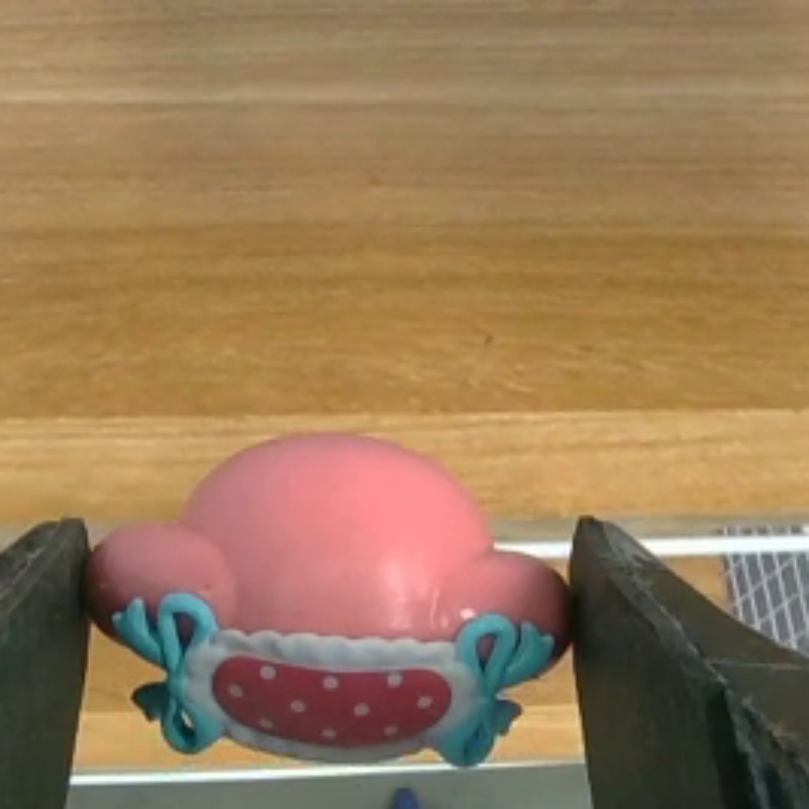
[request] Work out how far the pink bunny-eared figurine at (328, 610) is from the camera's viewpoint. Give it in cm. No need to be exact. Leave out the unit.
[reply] 13
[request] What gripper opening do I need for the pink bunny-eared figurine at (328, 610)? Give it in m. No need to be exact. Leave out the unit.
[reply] 0.04
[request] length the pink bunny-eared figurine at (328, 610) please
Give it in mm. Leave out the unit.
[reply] 55
